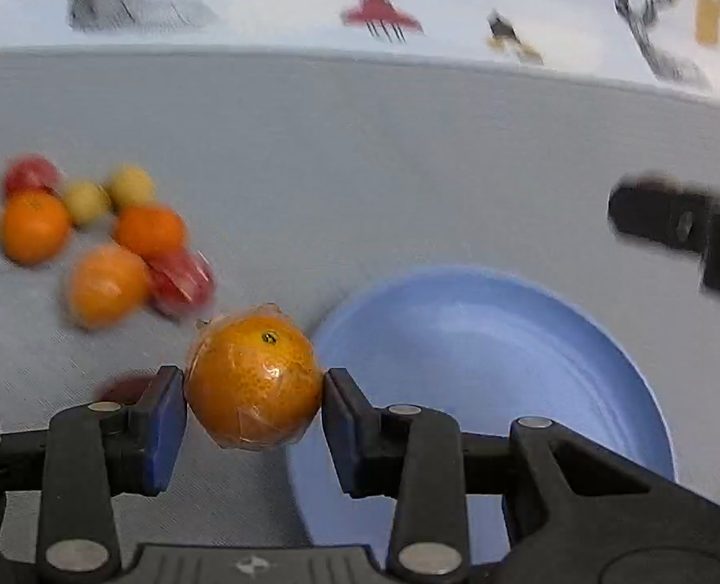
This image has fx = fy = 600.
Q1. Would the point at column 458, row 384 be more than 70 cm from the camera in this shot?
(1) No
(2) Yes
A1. 1

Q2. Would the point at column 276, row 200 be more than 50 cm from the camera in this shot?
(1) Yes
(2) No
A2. 2

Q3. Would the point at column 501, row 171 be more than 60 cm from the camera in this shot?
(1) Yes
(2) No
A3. 2

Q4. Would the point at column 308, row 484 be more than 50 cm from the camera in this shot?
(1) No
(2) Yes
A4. 1

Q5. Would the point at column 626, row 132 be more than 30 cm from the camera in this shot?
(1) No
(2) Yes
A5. 2

